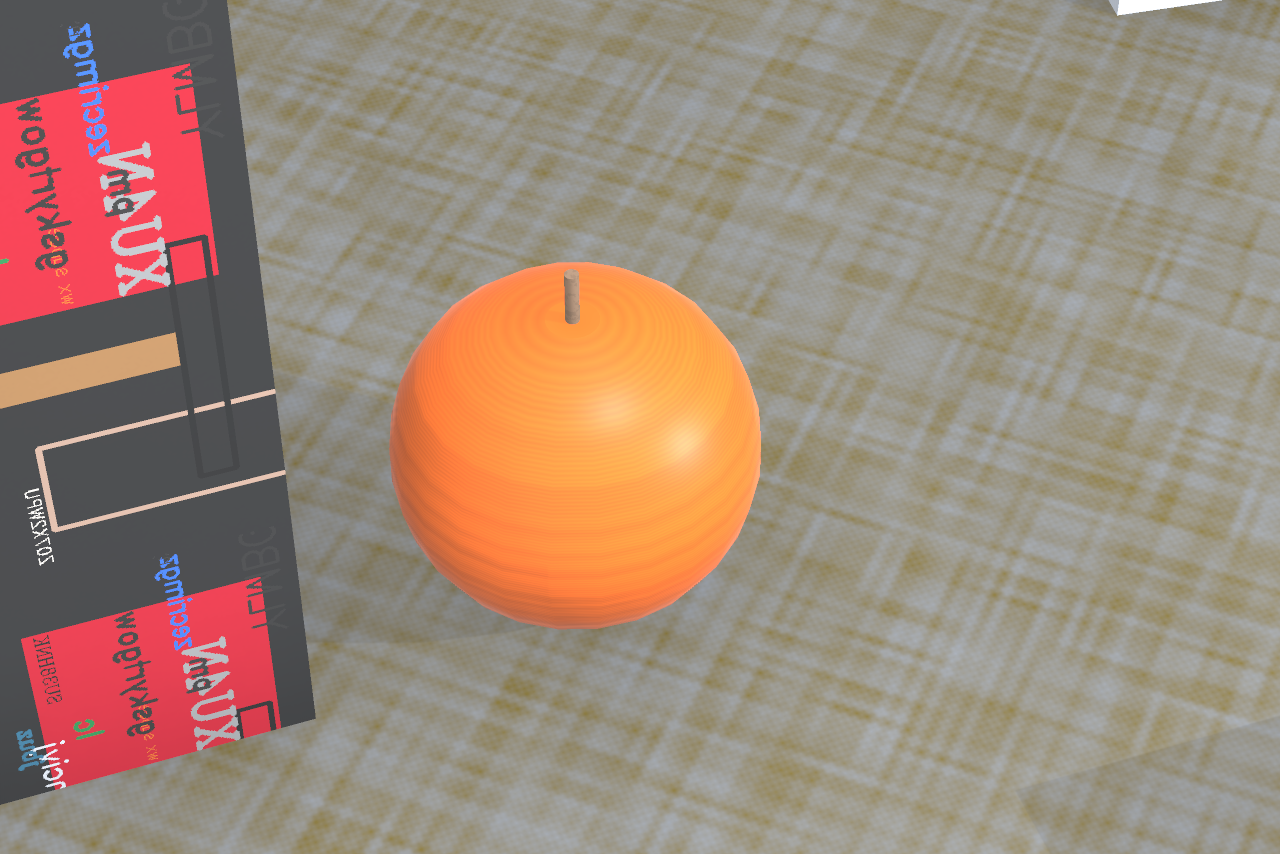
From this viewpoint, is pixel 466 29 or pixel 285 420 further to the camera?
pixel 466 29

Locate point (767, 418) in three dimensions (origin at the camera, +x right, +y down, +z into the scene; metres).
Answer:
(0.024, -0.002, 0.559)

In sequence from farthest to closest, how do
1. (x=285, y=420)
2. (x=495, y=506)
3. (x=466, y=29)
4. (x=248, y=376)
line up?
(x=466, y=29) > (x=285, y=420) > (x=495, y=506) > (x=248, y=376)

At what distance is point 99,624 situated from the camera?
1.548 feet

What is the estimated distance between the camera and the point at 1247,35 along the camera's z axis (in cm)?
64.4

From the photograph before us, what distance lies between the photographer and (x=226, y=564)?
473 mm

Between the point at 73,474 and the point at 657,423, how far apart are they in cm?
9.7

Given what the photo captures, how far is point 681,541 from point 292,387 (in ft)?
0.356

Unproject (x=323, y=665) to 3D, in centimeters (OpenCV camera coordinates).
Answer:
(-5.6, 4.2, 51.6)

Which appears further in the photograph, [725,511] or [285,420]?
[285,420]

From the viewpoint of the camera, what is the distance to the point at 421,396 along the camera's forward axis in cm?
49.4

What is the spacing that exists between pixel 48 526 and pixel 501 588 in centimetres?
8.0

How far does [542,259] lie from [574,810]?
14.0cm

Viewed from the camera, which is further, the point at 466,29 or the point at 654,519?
the point at 466,29

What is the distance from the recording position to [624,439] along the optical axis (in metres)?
0.481

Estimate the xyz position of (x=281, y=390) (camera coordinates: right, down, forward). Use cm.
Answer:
(-6.9, -0.7, 56.5)

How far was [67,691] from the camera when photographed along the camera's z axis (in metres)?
0.480

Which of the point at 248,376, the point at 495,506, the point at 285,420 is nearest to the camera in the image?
the point at 248,376

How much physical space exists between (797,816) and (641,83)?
199 millimetres

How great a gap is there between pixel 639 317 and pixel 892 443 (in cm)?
8.0

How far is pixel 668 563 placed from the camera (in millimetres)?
493

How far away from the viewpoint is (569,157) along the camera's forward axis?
2.016 ft

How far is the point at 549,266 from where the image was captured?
508 mm
